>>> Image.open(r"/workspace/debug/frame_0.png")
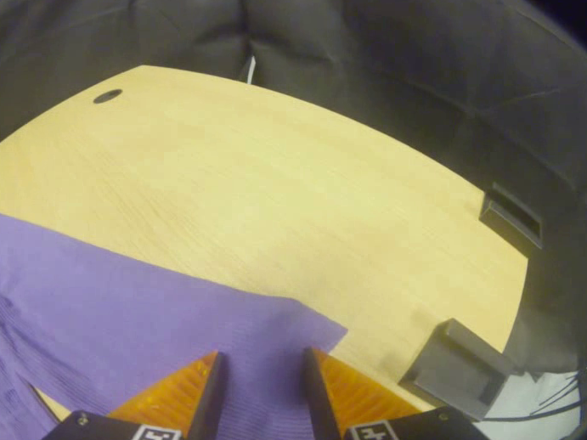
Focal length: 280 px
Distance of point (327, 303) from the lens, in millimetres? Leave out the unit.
160

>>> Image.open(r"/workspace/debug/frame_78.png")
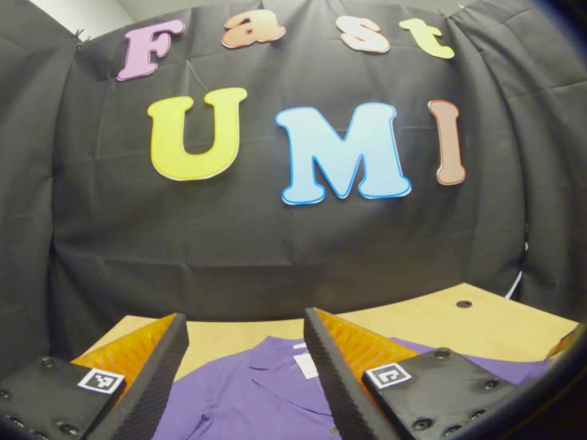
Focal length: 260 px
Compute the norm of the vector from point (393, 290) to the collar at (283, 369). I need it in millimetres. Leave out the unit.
498

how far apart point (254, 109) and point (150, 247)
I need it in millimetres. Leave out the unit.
665

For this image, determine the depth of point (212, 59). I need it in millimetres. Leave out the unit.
790

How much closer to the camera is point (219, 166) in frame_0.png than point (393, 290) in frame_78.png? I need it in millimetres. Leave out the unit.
592

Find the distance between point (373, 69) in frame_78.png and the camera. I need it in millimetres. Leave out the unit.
783

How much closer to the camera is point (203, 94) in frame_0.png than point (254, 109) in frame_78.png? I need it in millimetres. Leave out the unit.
492

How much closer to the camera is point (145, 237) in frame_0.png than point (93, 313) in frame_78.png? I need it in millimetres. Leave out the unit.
605

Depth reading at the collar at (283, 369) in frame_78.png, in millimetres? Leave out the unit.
490

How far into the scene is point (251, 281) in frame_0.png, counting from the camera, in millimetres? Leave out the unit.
163

